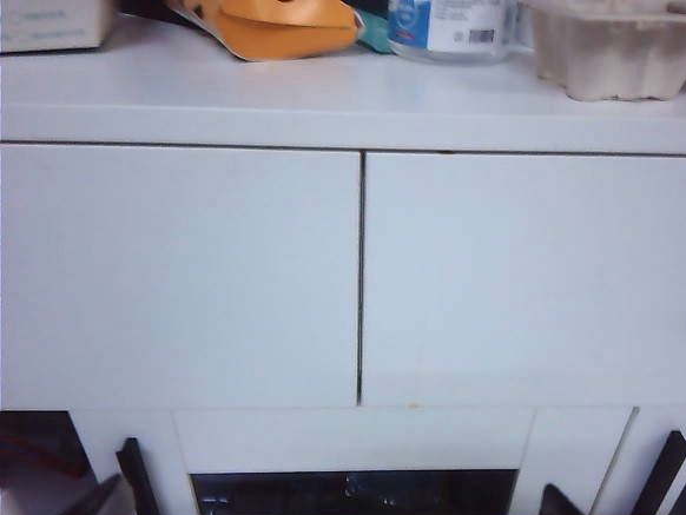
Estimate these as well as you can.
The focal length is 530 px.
After a 60 cm push forward along its pointing axis, is the end effector still shy of the egg carton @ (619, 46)? Answer in JSON.
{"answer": false}
From the fingertips, how far forward (along the gripper axis) is the bottle, in centimetres? Answer in JSON.
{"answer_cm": 30}
Gripper-to-egg carton alignment offset, please. Use centimetres. Answer in JSON. Count left and up as positive.
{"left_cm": -12, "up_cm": 4}
In this wrist-cam shot, is the bottle on the left or the right side of the fingers? Answer in JSON.
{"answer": "right"}
